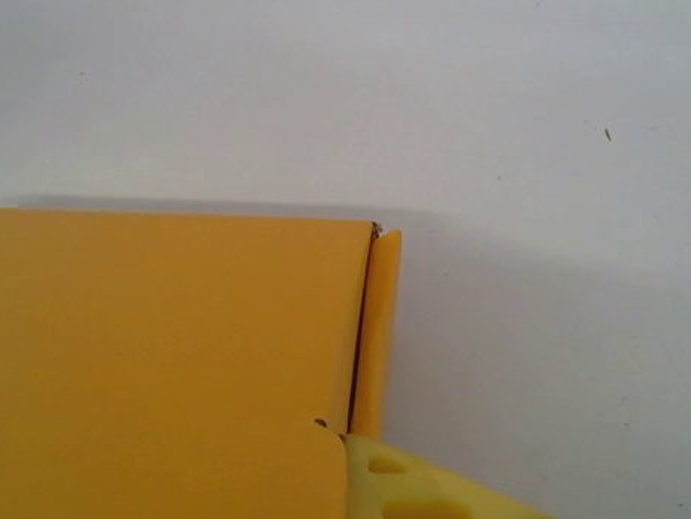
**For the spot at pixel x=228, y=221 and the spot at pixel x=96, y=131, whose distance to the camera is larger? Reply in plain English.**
I'd go with the spot at pixel x=96, y=131.

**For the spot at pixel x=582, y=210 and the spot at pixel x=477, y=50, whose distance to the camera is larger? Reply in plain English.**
I'd go with the spot at pixel x=477, y=50.

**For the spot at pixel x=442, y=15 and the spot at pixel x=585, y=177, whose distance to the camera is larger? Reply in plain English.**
I'd go with the spot at pixel x=442, y=15.

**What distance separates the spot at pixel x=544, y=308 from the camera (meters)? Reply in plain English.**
Roughly 0.191 m.

